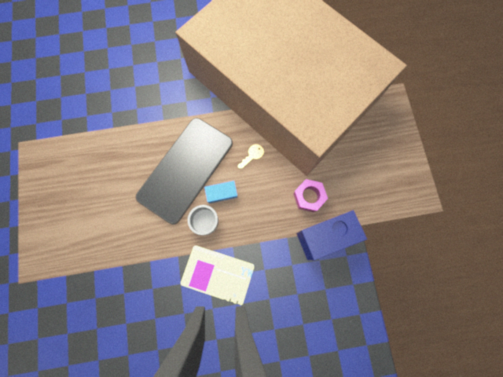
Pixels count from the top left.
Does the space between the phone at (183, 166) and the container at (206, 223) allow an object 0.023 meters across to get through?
nope
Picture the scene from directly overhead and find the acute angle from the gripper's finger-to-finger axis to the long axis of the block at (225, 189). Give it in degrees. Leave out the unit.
12
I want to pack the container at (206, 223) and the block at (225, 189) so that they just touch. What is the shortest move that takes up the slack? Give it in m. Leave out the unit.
0.006
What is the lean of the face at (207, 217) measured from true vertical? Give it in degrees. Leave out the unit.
90
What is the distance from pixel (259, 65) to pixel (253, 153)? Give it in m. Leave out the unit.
0.120
